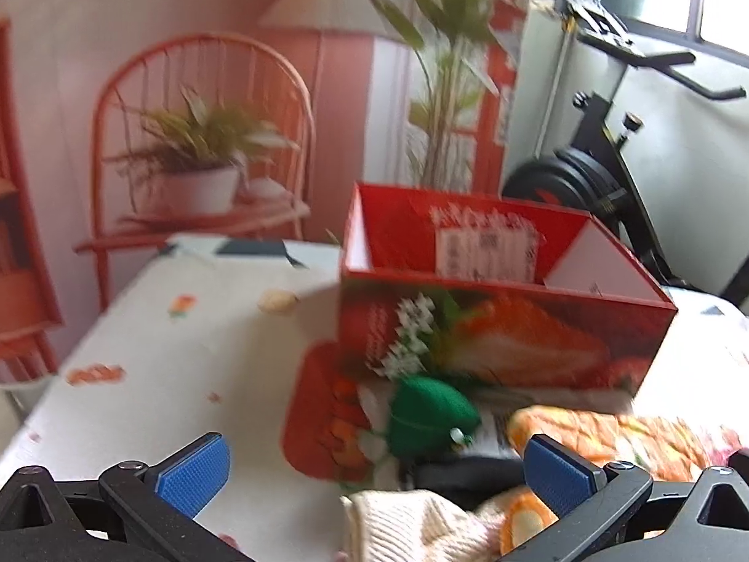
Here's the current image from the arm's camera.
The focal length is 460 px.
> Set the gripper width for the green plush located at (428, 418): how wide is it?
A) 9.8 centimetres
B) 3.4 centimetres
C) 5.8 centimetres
C
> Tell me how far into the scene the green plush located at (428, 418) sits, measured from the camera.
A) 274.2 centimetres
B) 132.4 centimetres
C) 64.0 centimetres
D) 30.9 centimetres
D
